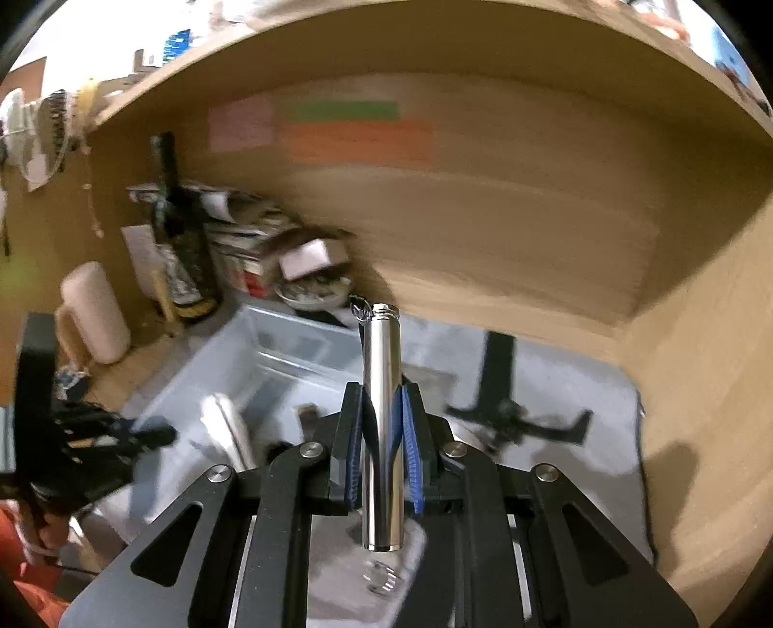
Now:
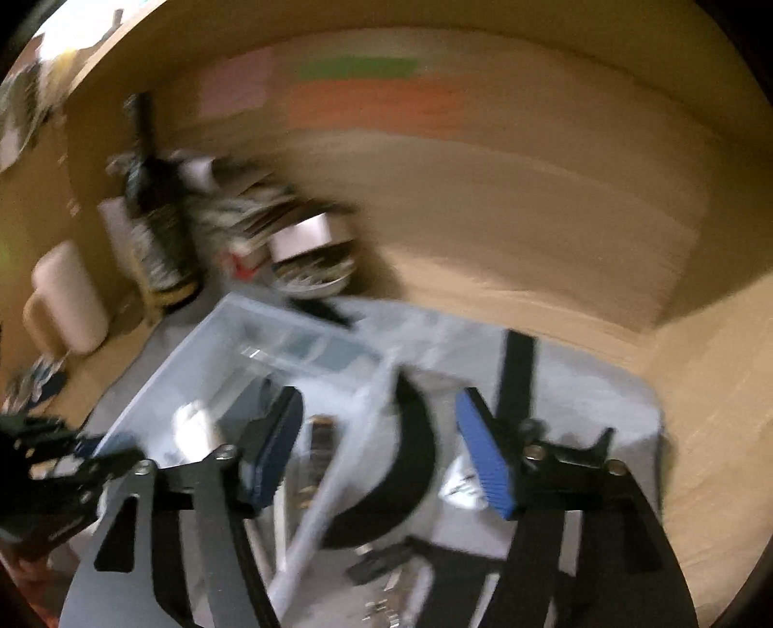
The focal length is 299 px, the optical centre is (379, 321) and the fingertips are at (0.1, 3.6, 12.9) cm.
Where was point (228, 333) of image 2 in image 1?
[246, 339]
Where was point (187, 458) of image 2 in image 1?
[212, 440]
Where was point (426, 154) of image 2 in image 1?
[407, 183]
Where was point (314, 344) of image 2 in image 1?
[320, 348]
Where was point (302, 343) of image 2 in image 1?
[310, 347]
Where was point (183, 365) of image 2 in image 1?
[206, 366]
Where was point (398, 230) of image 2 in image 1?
[387, 250]
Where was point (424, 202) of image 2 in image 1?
[408, 224]
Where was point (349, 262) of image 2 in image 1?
[346, 279]
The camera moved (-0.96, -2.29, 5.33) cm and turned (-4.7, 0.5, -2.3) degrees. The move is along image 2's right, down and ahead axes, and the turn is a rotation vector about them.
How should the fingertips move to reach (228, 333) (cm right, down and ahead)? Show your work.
In image 1: (246, 339)
Lens distortion: small
With the camera's turn undone = (246, 339) rotated by (4.7, -0.5, 2.3) degrees = (243, 309)
Disparity in y = 309 − 333 = -24 px
Pixels from centre = 309 − 321 = -12 px
Depth = (focal length × move down − pixels from centre × move ahead) / disparity = (299 × (-2.29) − (-12) × 5.33) / (-24) = (-684.71 − (-63.96)) / (-24) = -620.75 / (-24) = 25.9 cm
Right of the camera ≈ -14.4 cm
Down from the camera ≈ 1.1 cm
From the fingertips = (right, down, depth) − fingertips = (-14.4, 1.1, 25.9) − (0.1, 3.6, 12.9) = (-14.5, -2.5, 13.0) cm
Between the fingers? no
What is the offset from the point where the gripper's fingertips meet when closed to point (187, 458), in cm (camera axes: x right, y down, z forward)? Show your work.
In image 1: (212, 440)
Lens distortion: too large to triangulate
Depth ≈ 17.3 cm
Right of the camera ≈ -14.5 cm
Down from the camera ≈ 10.3 cm
From the fingertips = (right, down, depth) − fingertips = (-14.5, 10.3, 17.3) − (0.1, 3.6, 12.9) = (-14.6, 6.7, 4.4) cm
Between the fingers? no
